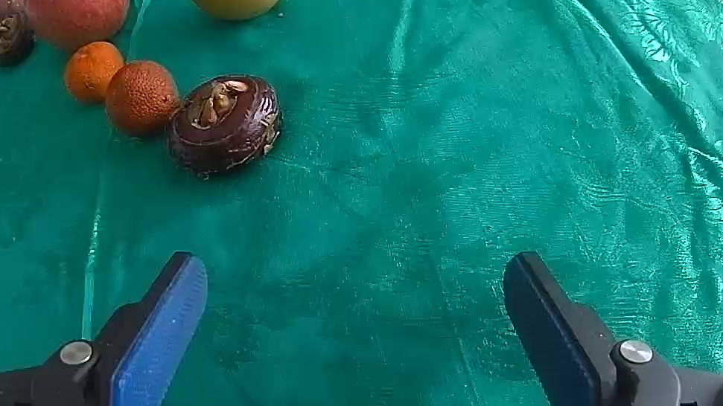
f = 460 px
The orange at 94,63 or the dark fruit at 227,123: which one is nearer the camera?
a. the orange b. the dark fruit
b

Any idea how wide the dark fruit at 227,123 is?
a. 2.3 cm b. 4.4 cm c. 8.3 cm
b

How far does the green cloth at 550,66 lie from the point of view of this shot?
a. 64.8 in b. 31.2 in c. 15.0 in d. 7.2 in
d

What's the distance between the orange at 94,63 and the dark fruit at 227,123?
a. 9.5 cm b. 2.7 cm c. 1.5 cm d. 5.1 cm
a

